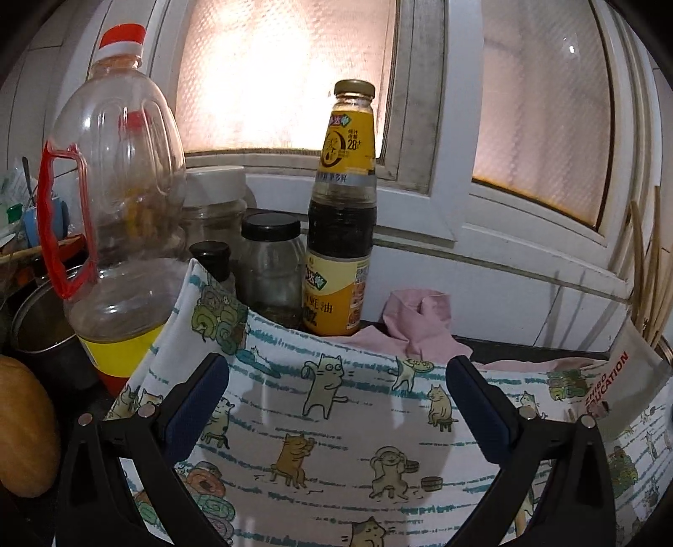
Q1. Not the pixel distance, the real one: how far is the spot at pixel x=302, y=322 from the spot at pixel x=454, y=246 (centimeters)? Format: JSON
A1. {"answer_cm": 18.1}

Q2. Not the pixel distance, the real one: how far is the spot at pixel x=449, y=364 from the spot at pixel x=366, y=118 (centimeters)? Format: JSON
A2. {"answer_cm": 17.8}

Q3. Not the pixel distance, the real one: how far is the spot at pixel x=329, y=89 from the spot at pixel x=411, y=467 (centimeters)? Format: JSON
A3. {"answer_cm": 36.7}

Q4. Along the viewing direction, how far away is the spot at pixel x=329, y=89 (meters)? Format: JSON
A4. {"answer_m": 0.236}

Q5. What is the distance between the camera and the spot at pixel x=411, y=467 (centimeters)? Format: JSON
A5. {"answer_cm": 14.3}

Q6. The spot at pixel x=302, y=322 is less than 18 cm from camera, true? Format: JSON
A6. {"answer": false}

